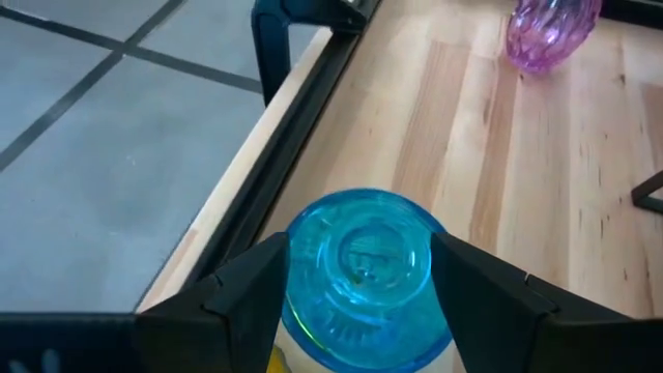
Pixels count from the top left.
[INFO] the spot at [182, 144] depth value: 129 cm
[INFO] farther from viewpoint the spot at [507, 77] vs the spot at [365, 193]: The spot at [507, 77]
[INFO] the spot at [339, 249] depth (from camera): 11 cm
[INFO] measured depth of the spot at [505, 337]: 7 cm
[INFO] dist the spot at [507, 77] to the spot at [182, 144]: 125 cm
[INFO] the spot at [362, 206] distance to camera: 11 cm
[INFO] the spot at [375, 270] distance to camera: 11 cm
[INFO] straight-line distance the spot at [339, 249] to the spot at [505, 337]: 5 cm
